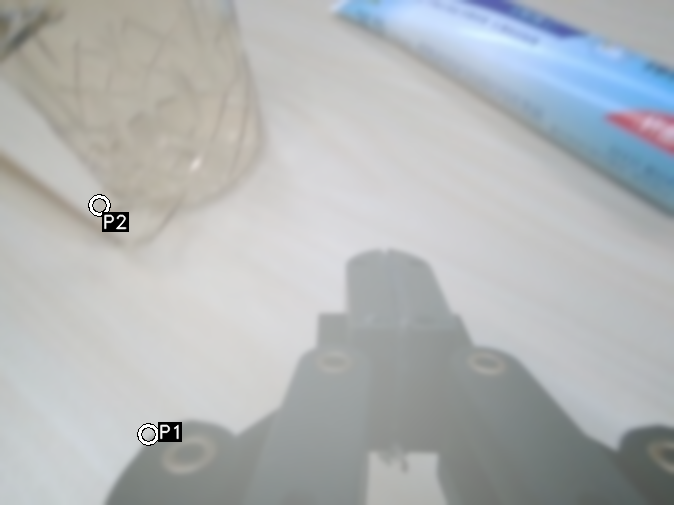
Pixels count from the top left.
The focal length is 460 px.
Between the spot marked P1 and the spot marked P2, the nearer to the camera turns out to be the spot marked P1.
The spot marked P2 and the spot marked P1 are 3.7 inches apart.
